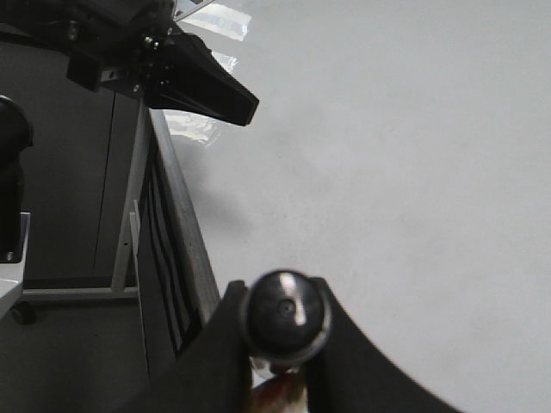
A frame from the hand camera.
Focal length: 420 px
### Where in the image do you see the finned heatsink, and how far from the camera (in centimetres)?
finned heatsink not found

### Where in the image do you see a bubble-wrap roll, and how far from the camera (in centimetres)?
not in view

